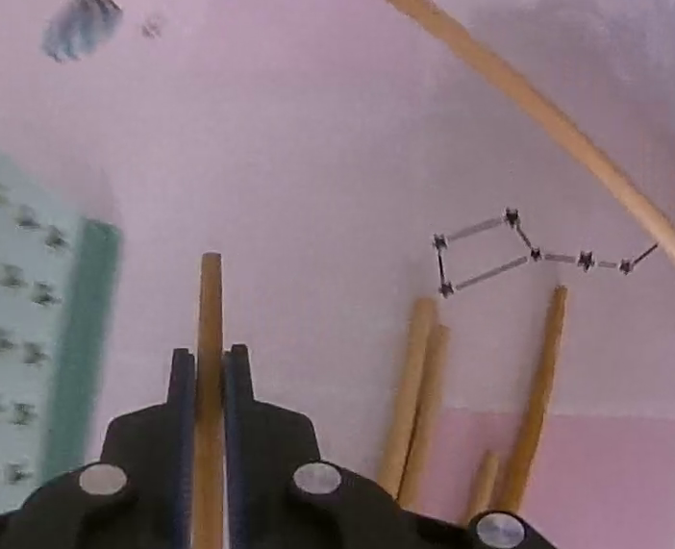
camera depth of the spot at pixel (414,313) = 17.3 centimeters.
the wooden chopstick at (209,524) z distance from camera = 10.7 centimeters.
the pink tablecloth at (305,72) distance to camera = 20.7 centimeters.
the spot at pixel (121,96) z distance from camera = 21.5 centimeters.
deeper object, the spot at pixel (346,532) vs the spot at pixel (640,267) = The spot at pixel (640,267).
